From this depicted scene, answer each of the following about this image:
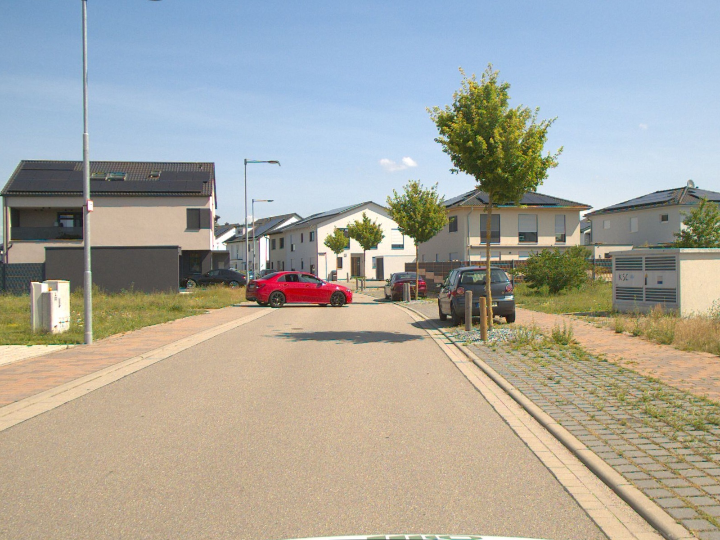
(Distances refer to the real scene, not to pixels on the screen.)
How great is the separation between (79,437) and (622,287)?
17335 mm

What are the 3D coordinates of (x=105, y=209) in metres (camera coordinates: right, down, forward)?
(-17.54, -4.01, 50.82)

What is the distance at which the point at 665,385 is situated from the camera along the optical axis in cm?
866

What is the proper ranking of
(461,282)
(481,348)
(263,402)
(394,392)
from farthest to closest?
(461,282), (481,348), (394,392), (263,402)

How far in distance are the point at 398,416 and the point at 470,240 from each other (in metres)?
48.1

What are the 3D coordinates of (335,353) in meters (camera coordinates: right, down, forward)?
(-0.45, 1.44, 13.07)

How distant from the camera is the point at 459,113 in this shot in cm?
1491

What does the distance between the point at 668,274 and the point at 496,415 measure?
13.2 metres

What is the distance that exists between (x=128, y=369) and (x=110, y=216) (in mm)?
42594

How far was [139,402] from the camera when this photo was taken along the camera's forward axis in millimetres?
8223

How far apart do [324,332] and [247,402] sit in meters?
8.97

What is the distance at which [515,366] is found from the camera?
10.9 meters

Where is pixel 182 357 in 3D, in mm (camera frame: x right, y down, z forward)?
(-2993, 1401, 12385)

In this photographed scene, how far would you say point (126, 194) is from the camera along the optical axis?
51.0 meters

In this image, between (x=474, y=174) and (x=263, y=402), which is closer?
(x=263, y=402)

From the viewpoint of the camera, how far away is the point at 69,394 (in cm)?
883

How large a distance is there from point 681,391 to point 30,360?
960 cm

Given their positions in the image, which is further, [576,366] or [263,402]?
[576,366]

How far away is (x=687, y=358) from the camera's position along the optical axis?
10.8 m

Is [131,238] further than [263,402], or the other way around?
[131,238]

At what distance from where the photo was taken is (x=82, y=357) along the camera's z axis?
11.9 metres

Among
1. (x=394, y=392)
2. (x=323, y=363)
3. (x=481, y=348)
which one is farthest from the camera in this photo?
(x=481, y=348)

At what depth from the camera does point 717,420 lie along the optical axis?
6.69 meters
